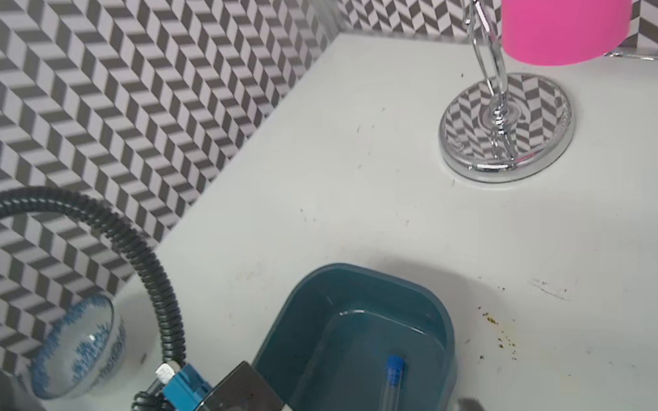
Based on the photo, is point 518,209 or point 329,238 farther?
point 329,238

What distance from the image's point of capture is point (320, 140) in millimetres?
636

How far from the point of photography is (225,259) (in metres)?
0.566

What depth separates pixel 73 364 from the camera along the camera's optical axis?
20.52 inches

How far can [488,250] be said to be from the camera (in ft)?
1.406

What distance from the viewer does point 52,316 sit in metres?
0.623

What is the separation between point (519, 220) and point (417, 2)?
36.6 centimetres

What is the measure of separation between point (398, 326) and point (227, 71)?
490mm

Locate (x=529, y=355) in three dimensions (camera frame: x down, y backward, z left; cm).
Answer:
(11.3, -36.3, -16.3)

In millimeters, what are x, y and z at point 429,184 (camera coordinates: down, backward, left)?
(-24, -505, -117)

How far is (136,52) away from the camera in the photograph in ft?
1.960

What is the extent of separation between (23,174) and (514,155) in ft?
1.951

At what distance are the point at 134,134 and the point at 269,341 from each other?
0.395m

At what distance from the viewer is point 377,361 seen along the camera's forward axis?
0.409 meters

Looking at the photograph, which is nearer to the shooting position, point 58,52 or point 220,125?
point 58,52

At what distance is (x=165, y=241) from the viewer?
24.99 inches

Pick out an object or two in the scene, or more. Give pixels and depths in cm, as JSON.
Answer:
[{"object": "teal tray", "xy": [349, 276], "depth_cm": 40.3}]

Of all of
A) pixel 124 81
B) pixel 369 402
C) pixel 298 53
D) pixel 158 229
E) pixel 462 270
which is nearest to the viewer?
pixel 369 402
